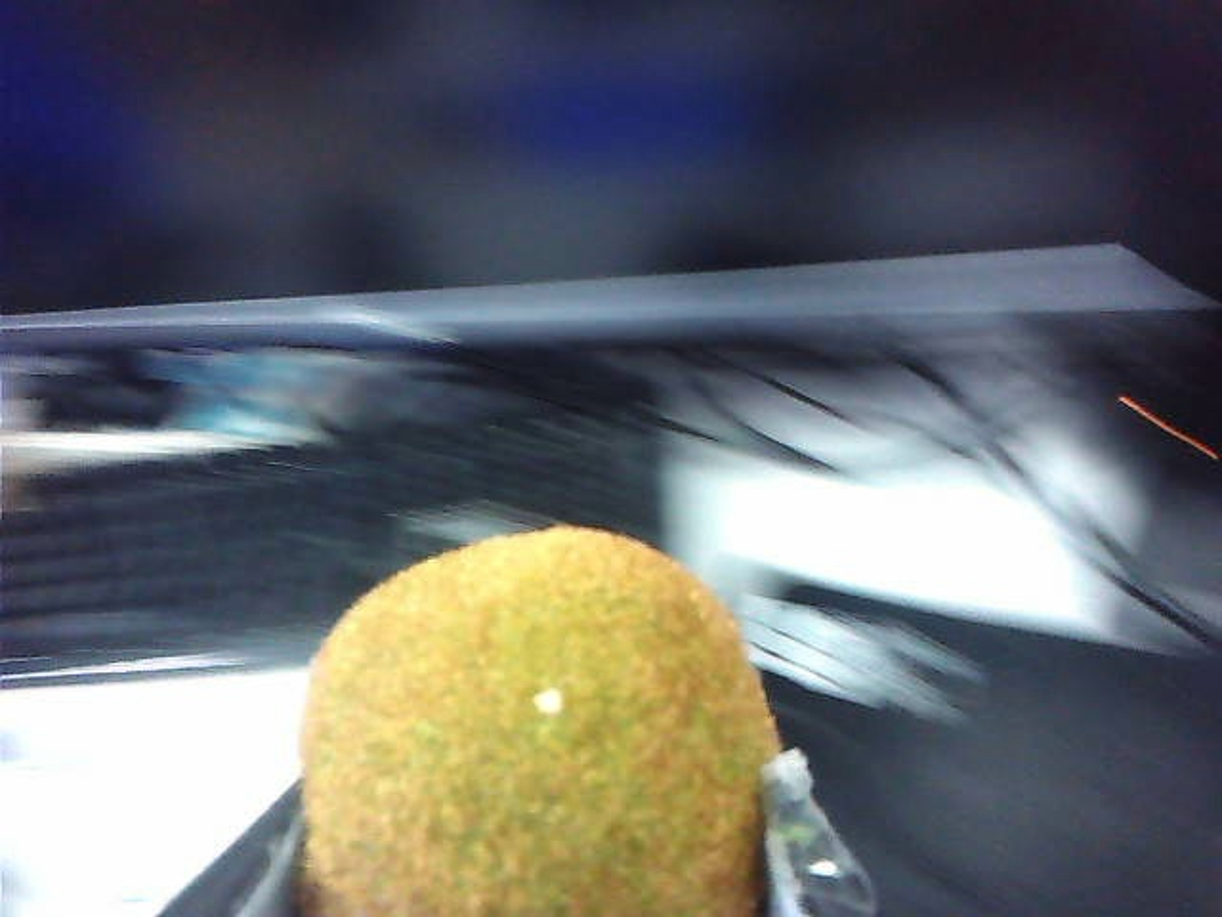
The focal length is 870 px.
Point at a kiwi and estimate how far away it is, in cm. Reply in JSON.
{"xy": [539, 736], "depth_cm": 8.3}
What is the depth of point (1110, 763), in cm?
33.6
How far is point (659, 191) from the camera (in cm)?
34.7
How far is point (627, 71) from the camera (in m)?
0.312
